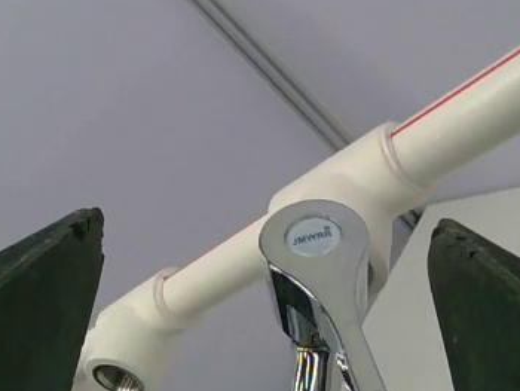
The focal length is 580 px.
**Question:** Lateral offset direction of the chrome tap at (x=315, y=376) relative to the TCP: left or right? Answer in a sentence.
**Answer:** Relative to my fingers, the chrome tap at (x=315, y=376) is on my right.

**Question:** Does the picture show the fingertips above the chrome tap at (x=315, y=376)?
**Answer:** Yes.

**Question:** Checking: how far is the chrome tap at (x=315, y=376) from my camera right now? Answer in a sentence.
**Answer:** Looking through the camera, the chrome tap at (x=315, y=376) is about 6.7 inches away.

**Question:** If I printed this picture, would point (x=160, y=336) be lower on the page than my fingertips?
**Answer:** Yes.

